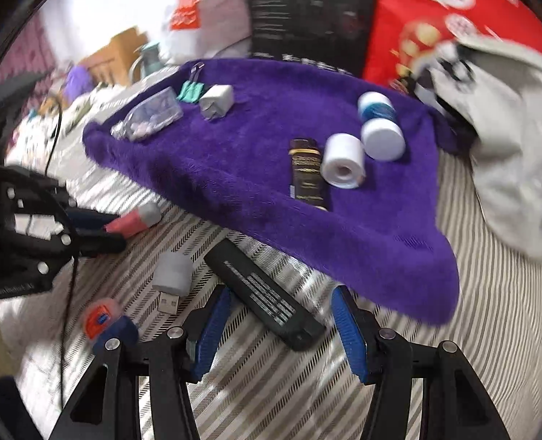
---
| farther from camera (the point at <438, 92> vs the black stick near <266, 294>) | the point at <438, 92> |
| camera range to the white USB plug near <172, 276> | 11.0 centimeters |
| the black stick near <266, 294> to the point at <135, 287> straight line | 9.1 centimeters |
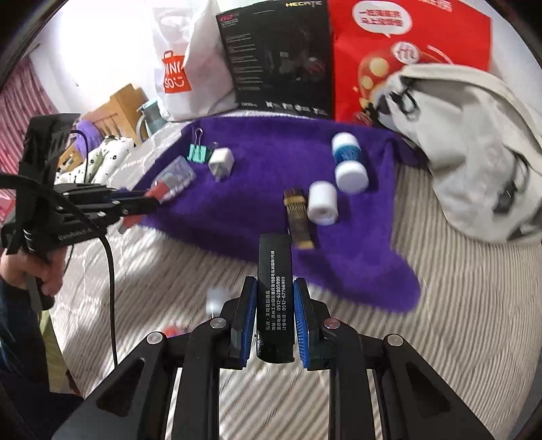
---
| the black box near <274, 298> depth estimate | 10.8 centimeters |
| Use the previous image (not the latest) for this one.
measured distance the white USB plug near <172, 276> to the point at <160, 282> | 0.8 centimeters |
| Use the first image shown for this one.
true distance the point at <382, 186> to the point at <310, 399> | 15.6 centimeters |
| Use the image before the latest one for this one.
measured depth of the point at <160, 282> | 10.8 centimeters |
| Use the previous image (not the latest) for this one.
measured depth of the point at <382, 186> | 15.8 centimeters |
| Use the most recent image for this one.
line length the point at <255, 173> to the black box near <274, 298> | 19.5 centimeters |
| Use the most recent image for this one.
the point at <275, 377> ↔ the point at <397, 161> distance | 30.1 centimeters |
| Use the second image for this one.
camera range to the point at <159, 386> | 4.4 centimeters |
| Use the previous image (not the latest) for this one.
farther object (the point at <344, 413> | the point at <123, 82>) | the point at <123, 82> |
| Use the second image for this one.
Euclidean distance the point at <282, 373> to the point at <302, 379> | 1.7 centimeters |
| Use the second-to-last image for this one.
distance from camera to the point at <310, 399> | 8.8 centimeters |
